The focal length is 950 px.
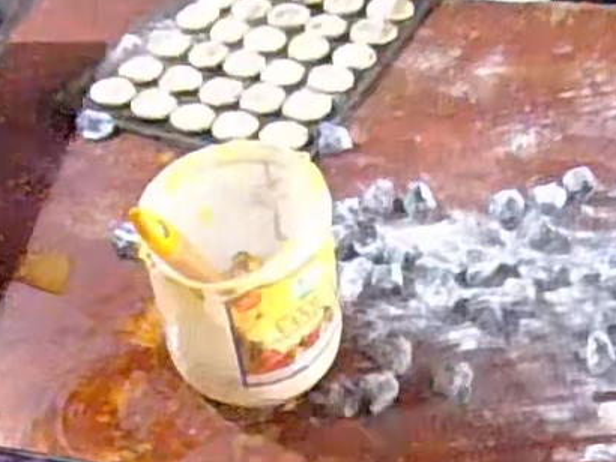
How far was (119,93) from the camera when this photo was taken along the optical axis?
43.81 inches

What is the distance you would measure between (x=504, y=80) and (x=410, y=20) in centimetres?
14.1

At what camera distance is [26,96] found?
3.512 feet

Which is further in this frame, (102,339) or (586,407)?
(102,339)

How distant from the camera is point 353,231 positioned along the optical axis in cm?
89.6

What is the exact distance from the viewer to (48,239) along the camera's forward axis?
3.146 ft

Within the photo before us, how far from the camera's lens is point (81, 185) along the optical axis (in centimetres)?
101.7

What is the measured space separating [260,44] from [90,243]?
14.23 inches

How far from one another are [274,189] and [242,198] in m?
0.027

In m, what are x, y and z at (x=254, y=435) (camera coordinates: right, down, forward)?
(-0.043, 0.165, 0.758)

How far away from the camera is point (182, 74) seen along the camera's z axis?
113.6 cm

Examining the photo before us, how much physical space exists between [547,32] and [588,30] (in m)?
0.048

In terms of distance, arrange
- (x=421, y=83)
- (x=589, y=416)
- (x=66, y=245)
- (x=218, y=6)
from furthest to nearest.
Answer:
(x=218, y=6) → (x=421, y=83) → (x=66, y=245) → (x=589, y=416)

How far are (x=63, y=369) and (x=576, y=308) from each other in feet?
1.479

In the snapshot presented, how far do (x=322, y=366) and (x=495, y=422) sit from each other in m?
0.146

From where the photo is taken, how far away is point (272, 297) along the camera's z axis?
67.9 centimetres

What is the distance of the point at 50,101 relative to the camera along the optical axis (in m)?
1.086

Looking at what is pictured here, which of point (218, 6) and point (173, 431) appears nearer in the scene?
point (173, 431)

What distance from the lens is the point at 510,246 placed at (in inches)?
35.42

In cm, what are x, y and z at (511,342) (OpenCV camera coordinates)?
(17.6, 9.7, 82.4)

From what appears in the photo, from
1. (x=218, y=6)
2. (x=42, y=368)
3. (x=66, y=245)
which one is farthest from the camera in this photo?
(x=218, y=6)

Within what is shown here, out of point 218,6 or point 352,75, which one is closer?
point 352,75

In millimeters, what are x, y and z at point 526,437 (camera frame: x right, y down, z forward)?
(175, 165, 755)
